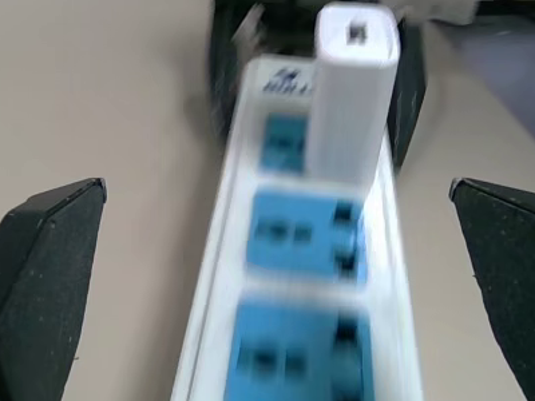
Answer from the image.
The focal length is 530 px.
[request] If the box drawn around the white charger is expanded until it covers the long white power strip too, which vertical edge of the box stays where it was, the left or right one?
A) left B) right
[reply] B
[request] Swinging the camera to the right, is the white charger lost from view earlier or later than the middle of the current shot?
A) earlier B) later
[reply] B
[request] If you pan a magnifier upward starting at the photo's bottom edge, which of the long white power strip or the white charger does it pass over first?
A) the white charger B) the long white power strip
[reply] B
